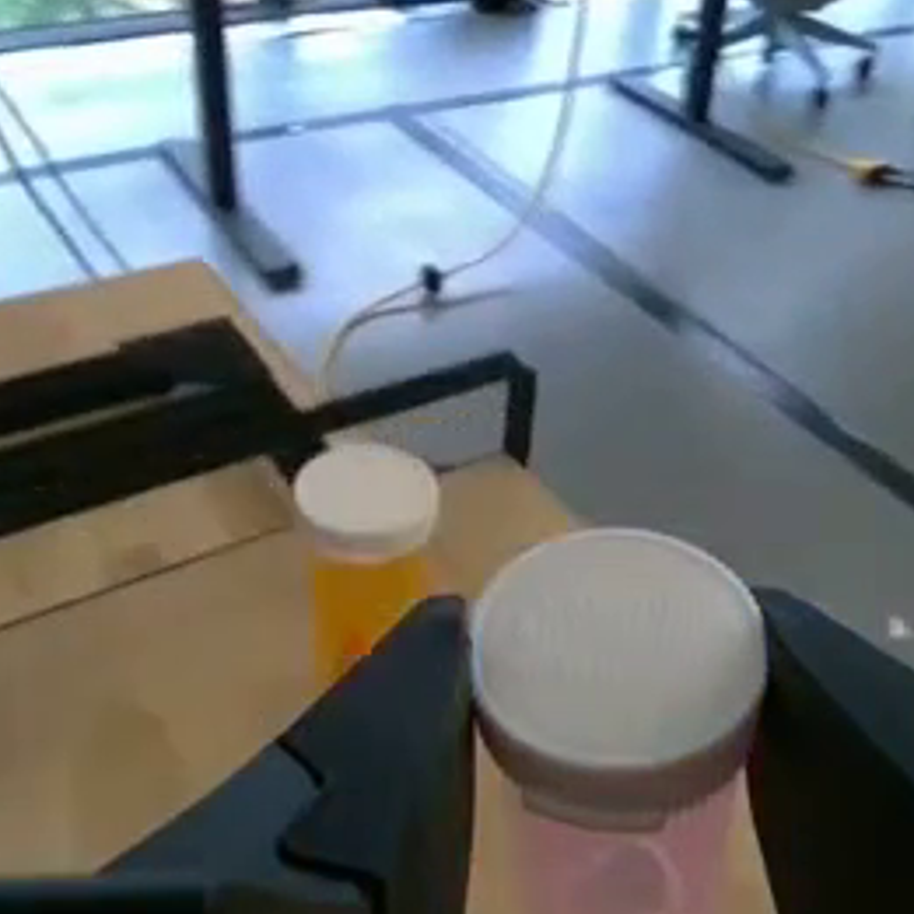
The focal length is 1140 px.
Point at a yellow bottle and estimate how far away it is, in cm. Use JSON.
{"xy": [362, 485], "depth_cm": 21.0}
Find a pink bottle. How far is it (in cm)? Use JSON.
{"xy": [618, 621], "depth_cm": 9.4}
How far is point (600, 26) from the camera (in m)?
3.798
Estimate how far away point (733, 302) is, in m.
2.447
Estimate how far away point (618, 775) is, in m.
0.086
